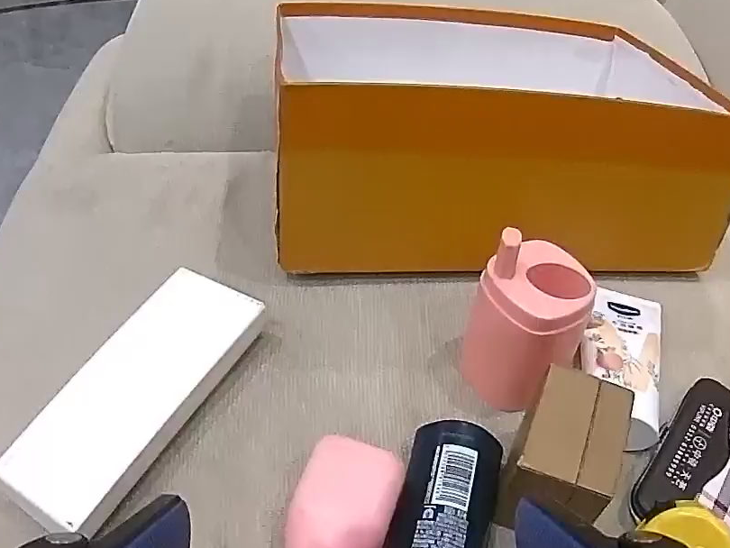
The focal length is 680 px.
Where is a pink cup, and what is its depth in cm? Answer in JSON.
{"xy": [519, 330], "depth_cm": 30.3}
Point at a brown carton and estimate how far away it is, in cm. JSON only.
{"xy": [573, 442], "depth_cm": 26.8}
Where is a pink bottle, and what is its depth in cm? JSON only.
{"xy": [341, 528], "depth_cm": 26.0}
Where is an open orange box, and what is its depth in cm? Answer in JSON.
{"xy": [506, 177], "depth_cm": 34.7}
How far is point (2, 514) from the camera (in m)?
0.28
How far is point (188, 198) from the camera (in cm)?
45.2
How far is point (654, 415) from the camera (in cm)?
32.0
